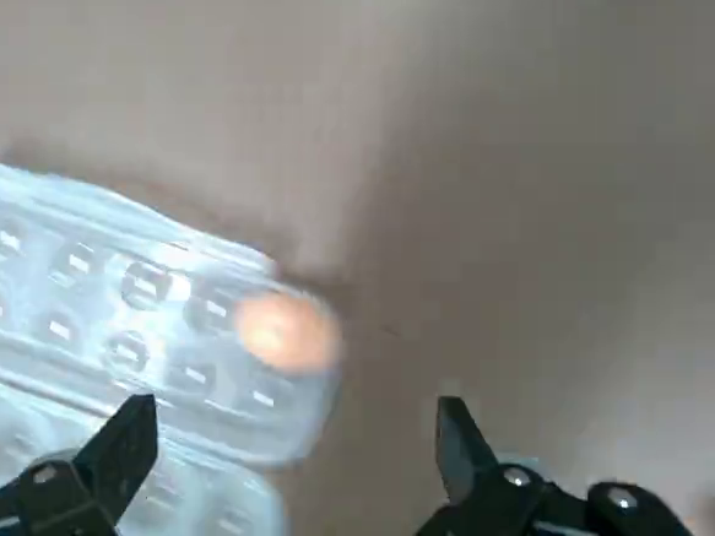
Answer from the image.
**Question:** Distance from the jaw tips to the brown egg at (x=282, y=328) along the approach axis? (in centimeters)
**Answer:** 10.0 cm.

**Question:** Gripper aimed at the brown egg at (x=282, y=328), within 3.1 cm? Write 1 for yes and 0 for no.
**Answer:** 1

